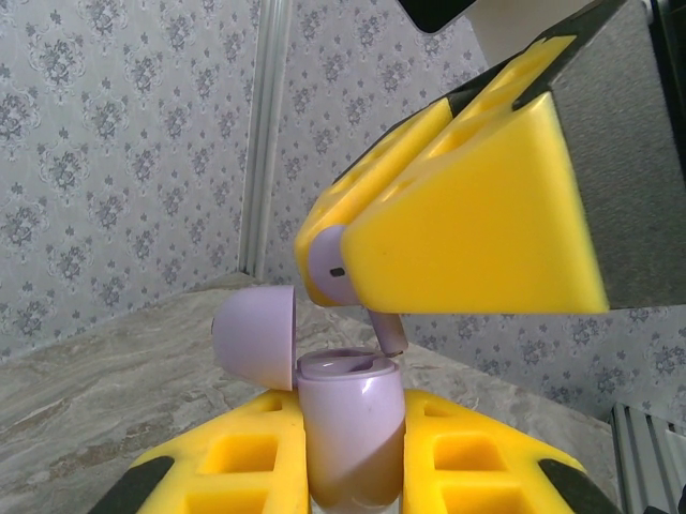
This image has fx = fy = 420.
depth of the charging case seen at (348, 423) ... 7.1 cm
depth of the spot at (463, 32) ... 64.1 cm
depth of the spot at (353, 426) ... 7.1 cm
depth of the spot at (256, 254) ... 91.9 cm
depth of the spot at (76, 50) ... 51.0 cm
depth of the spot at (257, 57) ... 78.0 cm
